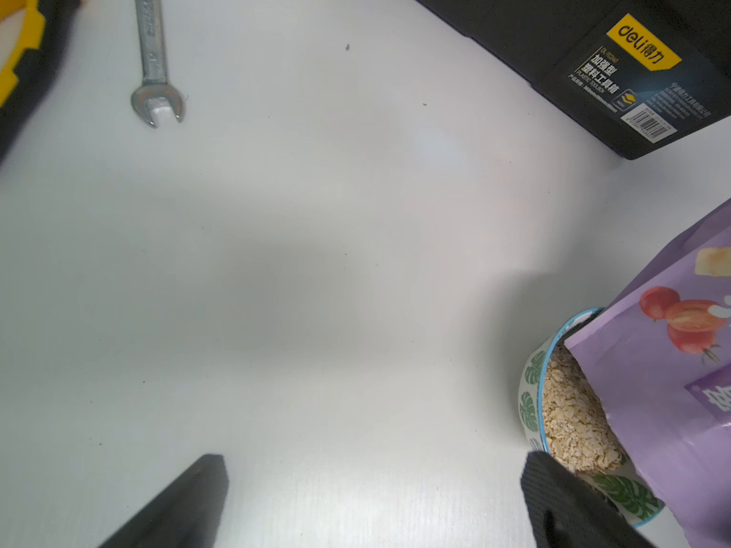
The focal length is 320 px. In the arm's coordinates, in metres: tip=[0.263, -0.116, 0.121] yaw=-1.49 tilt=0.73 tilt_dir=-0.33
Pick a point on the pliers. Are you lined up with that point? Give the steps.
Pliers: at (45, 36)
Where the gripper would land if it went straight down: (313, 406)
Error right in the picture ≈ -0.150 m
Error up in the picture ≈ 0.185 m
Picture right, in the arm's axes = (cos(yaw), sin(yaw)) = (cos(-1.49), sin(-1.49)) = (0.081, -0.997)
Picture up, in the arm's axes = (-sin(yaw), cos(yaw)) = (0.997, 0.081)
Move = error right × picture right + error up × picture up = -0.150 × (0.081, -0.997) + 0.185 × (0.997, 0.081) = (0.172, 0.165) m
Target = tip + move = (0.263, -0.116) + (0.172, 0.165) = (0.435, 0.049) m
Distance to move = √(0.172² + 0.165²) = 0.238 m
Lined up (within 0.02 m)? 0.238 ≥ 0.02, so no
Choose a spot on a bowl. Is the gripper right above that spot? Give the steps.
Bowl: at (616, 484)
Where the gripper would land if it went straight down: (313, 406)
Error right in the picture ≈ 0.190 m
Error up in the picture ≈ -0.049 m
Picture right, in the arm's axes = (cos(yaw), sin(yaw)) = (cos(-1.49), sin(-1.49)) = (0.081, -0.997)
Picture up, in the arm's axes = (-sin(yaw), cos(yaw)) = (0.997, 0.081)
Move = error right × picture right + error up × picture up = 0.190 × (0.081, -0.997) + (-0.049) × (0.997, 0.081) = (-0.033, -0.193) m
Target = tip + move = (0.263, -0.116) + (-0.033, -0.193) = (0.230, -0.309) m
Distance to move = √((-0.033)² + (-0.193)²) = 0.196 m
Lined up (within 0.02 m)? 0.196 ≥ 0.02, so no
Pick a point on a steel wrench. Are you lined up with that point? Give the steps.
Steel wrench: at (156, 90)
Where the gripper would land if it went straight down: (313, 406)
Error right in the picture ≈ -0.100 m
Error up in the picture ≈ 0.175 m
Picture right, in the arm's axes = (cos(yaw), sin(yaw)) = (cos(-1.49), sin(-1.49)) = (0.081, -0.997)
Picture up, in the arm's axes = (-sin(yaw), cos(yaw)) = (0.997, 0.081)
Move = error right × picture right + error up × picture up = -0.100 × (0.081, -0.997) + 0.175 × (0.997, 0.081) = (0.166, 0.114) m
Target = tip + move = (0.263, -0.116) + (0.166, 0.114) = (0.429, -0.002) m
Distance to move = √(0.166² + 0.114²) = 0.201 m
Lined up (within 0.02 m)? 0.201 ≥ 0.02, so no
